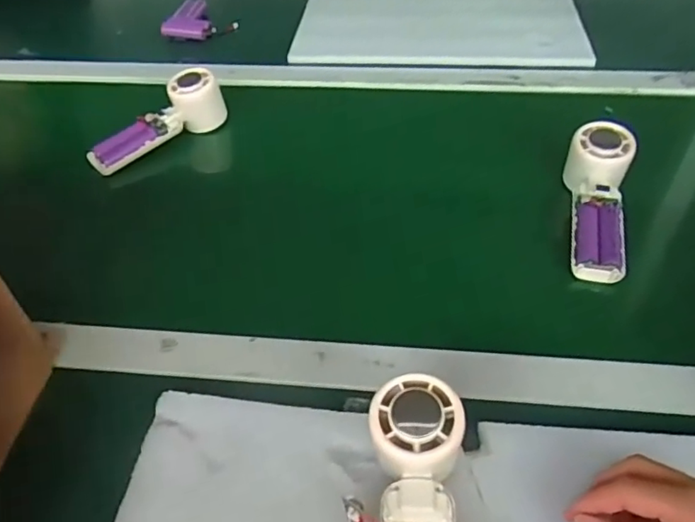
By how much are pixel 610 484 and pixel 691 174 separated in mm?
601

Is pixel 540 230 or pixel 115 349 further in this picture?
pixel 540 230

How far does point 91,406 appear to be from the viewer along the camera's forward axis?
15.90 inches

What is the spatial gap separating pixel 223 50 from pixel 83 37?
0.764 ft

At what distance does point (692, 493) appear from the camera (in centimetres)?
29.9

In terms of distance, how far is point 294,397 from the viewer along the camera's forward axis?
1.350 ft

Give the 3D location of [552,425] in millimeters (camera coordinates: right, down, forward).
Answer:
(142, 114, 395)

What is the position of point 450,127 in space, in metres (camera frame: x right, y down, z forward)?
(0.138, -0.180, 0.765)

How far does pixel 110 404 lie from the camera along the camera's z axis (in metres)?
0.402

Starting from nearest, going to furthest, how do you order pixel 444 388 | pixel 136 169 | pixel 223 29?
pixel 444 388 → pixel 136 169 → pixel 223 29

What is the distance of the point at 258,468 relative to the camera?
37.3 centimetres

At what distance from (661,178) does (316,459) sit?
0.669 m

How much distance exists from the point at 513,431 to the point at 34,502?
1.034ft

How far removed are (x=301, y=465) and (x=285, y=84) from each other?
52.0cm

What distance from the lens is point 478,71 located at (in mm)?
709

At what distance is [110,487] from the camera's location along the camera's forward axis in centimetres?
36.5

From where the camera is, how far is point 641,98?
28.09 inches

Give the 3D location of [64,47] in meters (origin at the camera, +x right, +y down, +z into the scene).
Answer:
(-0.431, -0.325, 0.864)

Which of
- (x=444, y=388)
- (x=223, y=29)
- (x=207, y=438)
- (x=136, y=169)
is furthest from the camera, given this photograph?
(x=223, y=29)

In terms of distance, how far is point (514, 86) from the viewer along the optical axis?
692 millimetres

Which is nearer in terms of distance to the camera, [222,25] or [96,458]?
[96,458]

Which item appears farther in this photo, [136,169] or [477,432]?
[136,169]

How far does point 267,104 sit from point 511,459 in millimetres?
678
